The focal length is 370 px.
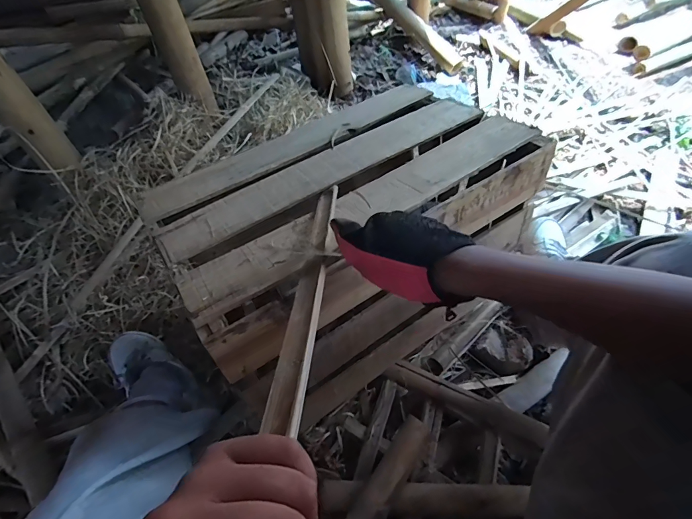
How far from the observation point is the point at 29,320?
84.3 centimetres

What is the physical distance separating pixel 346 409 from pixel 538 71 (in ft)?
5.047

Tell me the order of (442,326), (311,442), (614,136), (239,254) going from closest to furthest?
(239,254) → (311,442) → (442,326) → (614,136)

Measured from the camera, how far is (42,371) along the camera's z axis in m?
0.798

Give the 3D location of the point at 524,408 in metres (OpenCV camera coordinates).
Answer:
(0.341, 0.285, 0.708)

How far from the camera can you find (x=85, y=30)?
1142mm

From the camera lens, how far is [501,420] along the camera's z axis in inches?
25.13

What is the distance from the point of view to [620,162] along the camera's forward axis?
116.5cm

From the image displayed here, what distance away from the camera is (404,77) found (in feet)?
5.077

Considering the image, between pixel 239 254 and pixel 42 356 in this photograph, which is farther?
pixel 42 356

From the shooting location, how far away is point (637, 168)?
3.735 ft

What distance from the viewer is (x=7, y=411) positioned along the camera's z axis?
26.84 inches

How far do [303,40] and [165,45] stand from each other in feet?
1.790

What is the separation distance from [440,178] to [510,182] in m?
0.122

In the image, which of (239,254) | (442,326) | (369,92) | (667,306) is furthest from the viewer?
(369,92)

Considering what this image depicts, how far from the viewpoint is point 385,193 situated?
540mm

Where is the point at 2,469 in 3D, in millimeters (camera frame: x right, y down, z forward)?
(-607, 371, 657)

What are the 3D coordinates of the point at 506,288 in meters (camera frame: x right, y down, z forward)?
(0.142, 0.025, 0.328)

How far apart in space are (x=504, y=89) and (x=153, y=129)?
4.212 ft

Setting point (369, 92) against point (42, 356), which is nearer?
point (42, 356)

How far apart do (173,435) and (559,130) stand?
1.434 m

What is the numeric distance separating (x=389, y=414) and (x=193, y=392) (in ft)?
1.157

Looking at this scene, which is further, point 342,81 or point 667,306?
point 342,81
